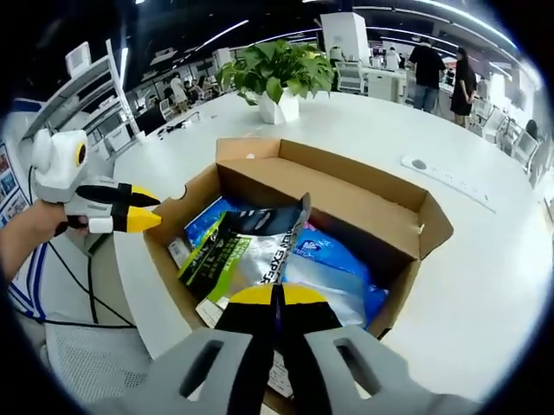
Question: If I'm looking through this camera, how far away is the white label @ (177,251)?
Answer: 233 millimeters

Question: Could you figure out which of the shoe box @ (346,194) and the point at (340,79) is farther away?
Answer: the point at (340,79)

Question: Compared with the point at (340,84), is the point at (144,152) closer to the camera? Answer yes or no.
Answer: yes

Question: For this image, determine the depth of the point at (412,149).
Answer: 368 millimeters

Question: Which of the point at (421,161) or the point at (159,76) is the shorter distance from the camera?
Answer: the point at (421,161)

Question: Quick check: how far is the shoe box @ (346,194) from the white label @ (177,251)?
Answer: 250 millimeters

